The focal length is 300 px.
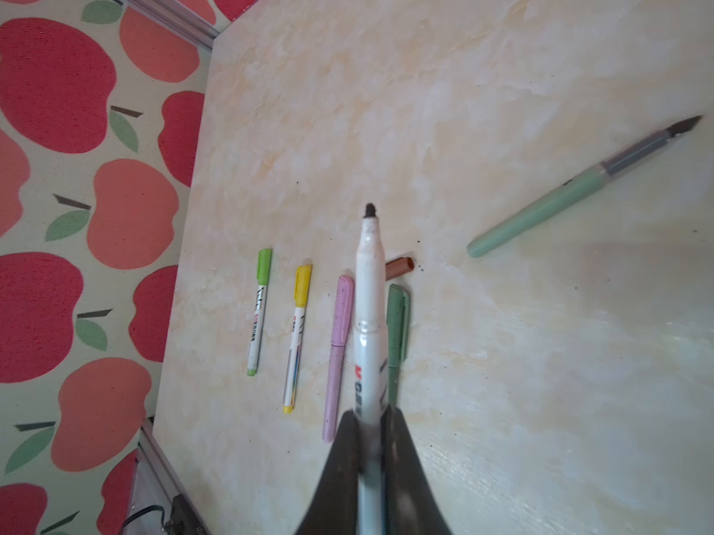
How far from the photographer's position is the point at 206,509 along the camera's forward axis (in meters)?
0.417

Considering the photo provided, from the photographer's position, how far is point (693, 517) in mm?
128

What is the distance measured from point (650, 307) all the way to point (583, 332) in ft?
0.102

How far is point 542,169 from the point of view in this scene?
0.177 metres

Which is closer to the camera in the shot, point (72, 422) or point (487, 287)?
point (487, 287)

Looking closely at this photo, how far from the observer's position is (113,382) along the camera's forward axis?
0.579m

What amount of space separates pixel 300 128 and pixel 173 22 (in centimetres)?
45.3

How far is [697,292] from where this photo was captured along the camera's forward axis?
0.130 m

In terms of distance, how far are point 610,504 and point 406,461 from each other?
0.153 metres

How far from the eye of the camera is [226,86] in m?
0.512

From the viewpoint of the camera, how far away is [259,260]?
36.7cm

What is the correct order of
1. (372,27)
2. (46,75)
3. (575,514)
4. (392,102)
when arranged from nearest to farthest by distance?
(575,514)
(392,102)
(372,27)
(46,75)

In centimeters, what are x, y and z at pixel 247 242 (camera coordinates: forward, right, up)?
(41.2, -14.7, 3.3)

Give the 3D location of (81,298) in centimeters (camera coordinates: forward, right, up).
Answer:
(53.1, -46.4, -4.8)

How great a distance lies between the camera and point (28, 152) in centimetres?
46.9

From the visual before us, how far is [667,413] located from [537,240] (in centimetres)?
9.6

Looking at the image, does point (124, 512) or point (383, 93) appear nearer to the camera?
point (383, 93)

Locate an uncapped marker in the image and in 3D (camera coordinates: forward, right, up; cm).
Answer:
[366, 286], at (8.2, 0.3, -0.5)
